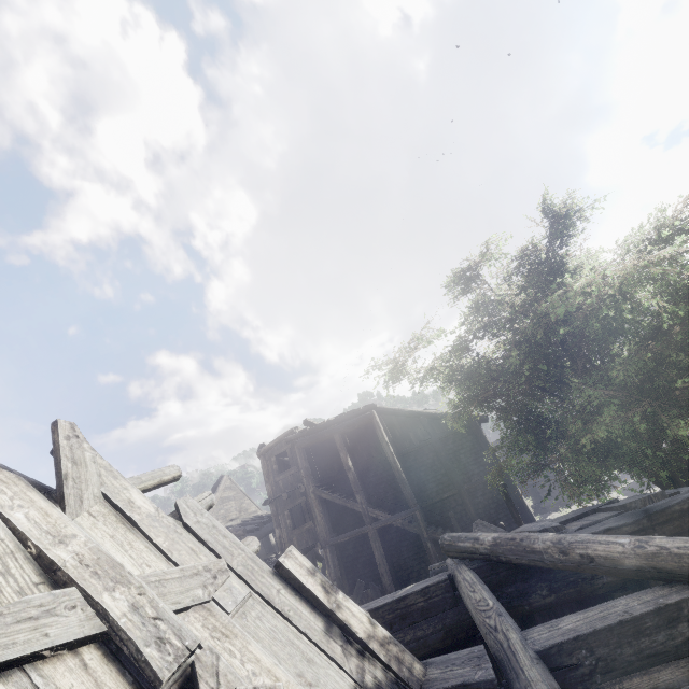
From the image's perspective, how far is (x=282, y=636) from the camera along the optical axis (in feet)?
10.1

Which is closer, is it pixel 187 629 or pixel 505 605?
pixel 187 629

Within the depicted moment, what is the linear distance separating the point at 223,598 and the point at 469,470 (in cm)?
1822

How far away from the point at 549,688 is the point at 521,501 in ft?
57.5

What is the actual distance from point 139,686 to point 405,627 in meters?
4.72

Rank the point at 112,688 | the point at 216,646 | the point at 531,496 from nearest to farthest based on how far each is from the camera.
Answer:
the point at 112,688
the point at 216,646
the point at 531,496

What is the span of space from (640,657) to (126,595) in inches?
181

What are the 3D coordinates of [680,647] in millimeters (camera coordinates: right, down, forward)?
(3178, 2862, 3254)

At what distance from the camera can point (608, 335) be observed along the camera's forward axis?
1002 cm

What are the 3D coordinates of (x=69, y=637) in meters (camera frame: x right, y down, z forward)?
(-1.75, 1.86, 2.19)

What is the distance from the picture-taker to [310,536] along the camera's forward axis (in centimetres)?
1723

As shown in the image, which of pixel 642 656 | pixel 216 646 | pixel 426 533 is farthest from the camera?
pixel 426 533

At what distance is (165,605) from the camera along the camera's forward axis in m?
2.67

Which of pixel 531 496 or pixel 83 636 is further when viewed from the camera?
pixel 531 496

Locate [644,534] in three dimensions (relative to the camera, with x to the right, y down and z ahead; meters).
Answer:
(4.85, 3.07, 5.57)

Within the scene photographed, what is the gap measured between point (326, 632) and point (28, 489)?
3.06m

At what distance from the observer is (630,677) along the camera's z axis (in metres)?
3.21

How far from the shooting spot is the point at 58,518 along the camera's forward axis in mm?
2936

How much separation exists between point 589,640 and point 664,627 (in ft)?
2.36

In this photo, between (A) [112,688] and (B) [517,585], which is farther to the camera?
(B) [517,585]

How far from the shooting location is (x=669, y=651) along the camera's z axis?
3254mm

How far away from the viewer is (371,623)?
3699 millimetres

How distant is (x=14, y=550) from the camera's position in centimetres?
254
